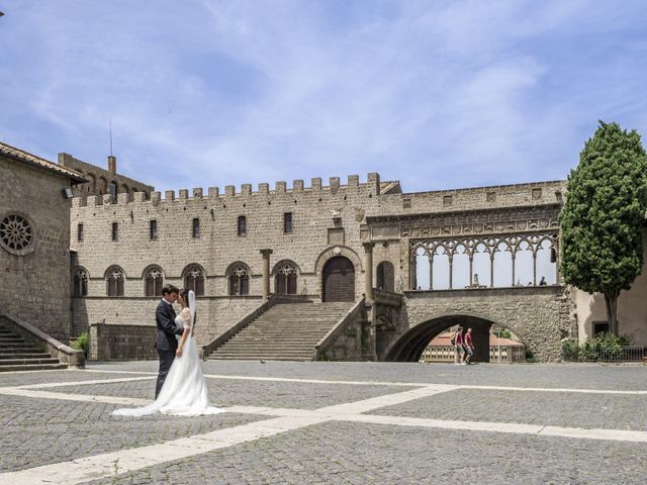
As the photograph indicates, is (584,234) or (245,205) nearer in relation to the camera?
(584,234)

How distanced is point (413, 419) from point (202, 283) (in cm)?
3733

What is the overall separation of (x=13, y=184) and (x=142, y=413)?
1634cm

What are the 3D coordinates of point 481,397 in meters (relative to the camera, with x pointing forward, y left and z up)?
(12.24, -2.73, -2.68)

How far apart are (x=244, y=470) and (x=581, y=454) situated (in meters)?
3.28

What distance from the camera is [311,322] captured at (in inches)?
1239

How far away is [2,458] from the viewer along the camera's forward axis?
6453 millimetres

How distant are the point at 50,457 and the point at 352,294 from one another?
3526 centimetres

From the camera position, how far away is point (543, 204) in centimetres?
3734

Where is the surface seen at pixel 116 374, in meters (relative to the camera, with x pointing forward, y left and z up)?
(18.11, 5.27, -3.37)

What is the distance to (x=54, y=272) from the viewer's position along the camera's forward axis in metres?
24.6

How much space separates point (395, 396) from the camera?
12344mm

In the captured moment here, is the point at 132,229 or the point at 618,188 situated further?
the point at 132,229

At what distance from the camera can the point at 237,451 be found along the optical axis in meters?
6.82

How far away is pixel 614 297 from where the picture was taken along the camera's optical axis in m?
30.5

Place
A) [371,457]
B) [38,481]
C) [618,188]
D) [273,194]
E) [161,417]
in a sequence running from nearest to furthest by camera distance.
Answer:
1. [38,481]
2. [371,457]
3. [161,417]
4. [618,188]
5. [273,194]

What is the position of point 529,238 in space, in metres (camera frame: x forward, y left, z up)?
(37.66, -10.91, 0.19)

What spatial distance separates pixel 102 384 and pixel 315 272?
27.8 metres

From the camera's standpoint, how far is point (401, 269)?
4000 cm

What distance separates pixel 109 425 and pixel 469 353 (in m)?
19.7

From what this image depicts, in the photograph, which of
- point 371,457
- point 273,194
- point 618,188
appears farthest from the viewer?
point 273,194

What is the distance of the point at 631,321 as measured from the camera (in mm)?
31391
